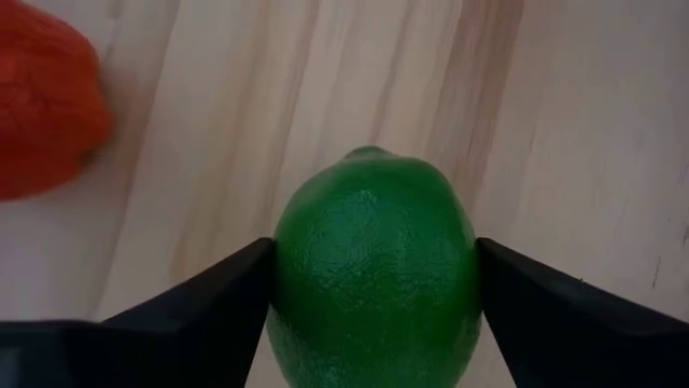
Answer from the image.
what's the real distance the surface at (x=657, y=63) to the surface at (x=254, y=164)
Tell me briefly.
Estimated: 17.6 cm.
What's the camera's distance to the surface at (x=493, y=236)? Tell me briefly.
14.3 cm, roughly.
Let me know the depth of the surface at (x=227, y=241). Tell me briefly.
About 13.3 cm from the camera.
Is the surface at (x=254, y=164) less than 7 cm out from the lens? Reply YES or NO.
NO.
Measure the surface at (x=493, y=236) to the surface at (x=458, y=286), straight line. Tell me briefly.
Roughly 6.7 cm.
How much distance separates the camera from the surface at (x=610, y=65)? Tell me briefly.
The camera is 14.7 cm from the surface at (x=610, y=65).
Which lies at a shorter distance from the camera: the surface at (x=657, y=63) or the surface at (x=20, y=97)? Tell me briefly.
The surface at (x=20, y=97) is closer to the camera.
Camera-to-surface at (x=458, y=286) range? Tell me briefly.
It's 8.5 cm away.
